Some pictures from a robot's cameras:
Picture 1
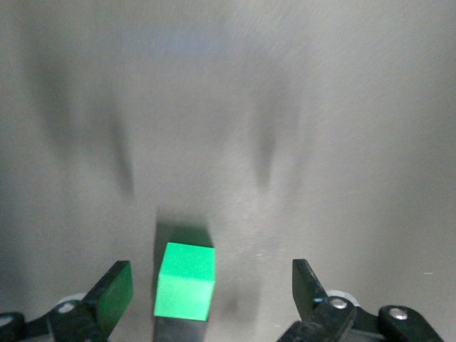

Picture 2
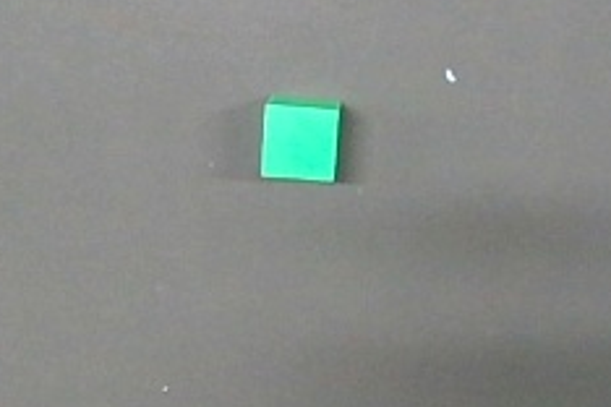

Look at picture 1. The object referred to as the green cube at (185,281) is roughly 2 in long.
